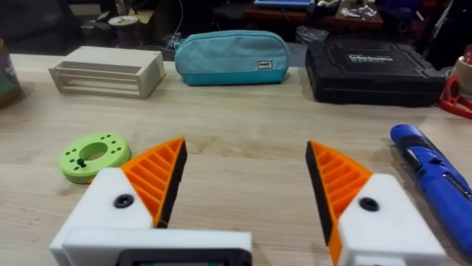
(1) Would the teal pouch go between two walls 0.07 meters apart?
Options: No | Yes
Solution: No
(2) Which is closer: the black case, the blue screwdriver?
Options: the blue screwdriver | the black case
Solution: the blue screwdriver
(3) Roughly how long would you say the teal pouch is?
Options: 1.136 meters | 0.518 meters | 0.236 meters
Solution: 0.236 meters
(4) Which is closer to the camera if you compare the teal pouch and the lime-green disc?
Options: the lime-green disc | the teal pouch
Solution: the lime-green disc
